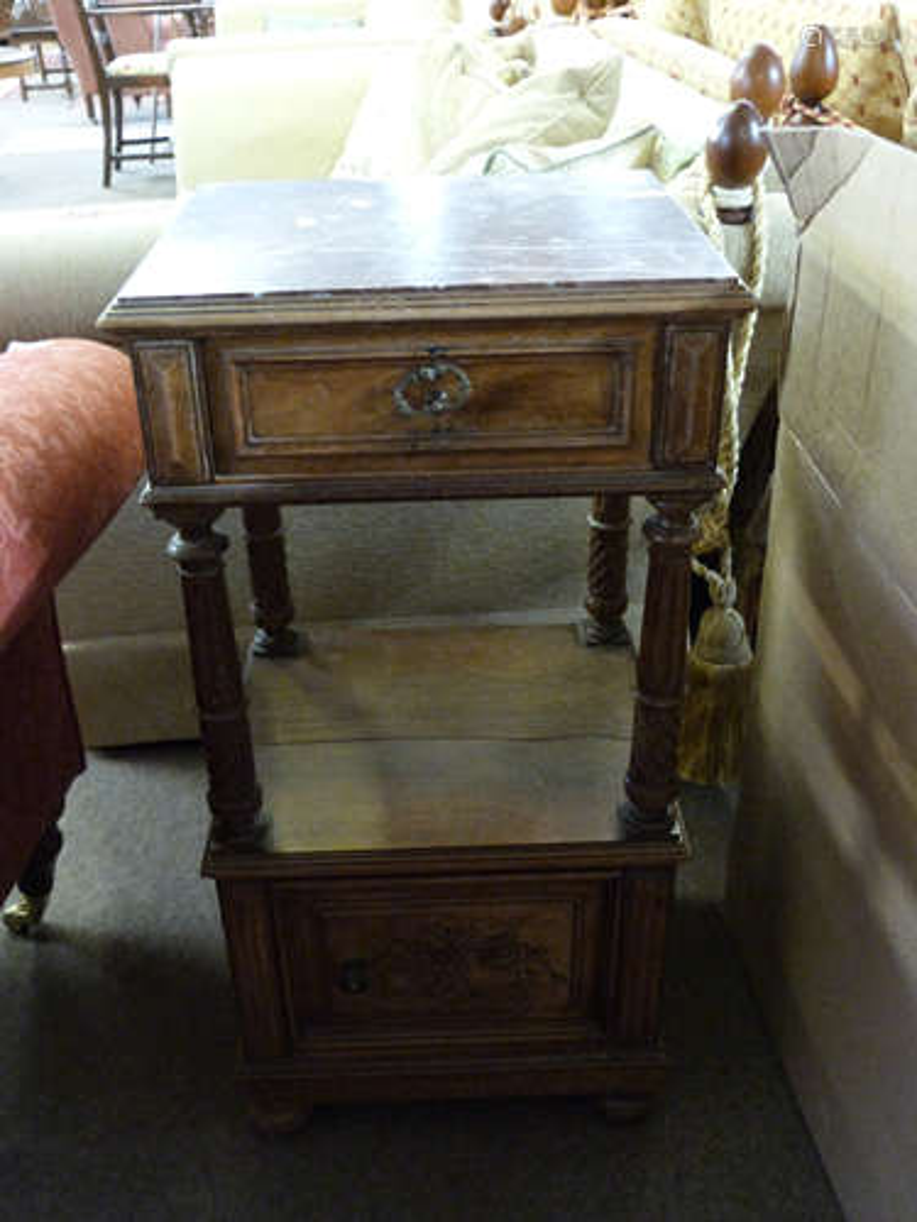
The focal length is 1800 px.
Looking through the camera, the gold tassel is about 1.96 m away.
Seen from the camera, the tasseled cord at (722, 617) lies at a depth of 1.92 m.
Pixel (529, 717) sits 1.80 m from the camera.
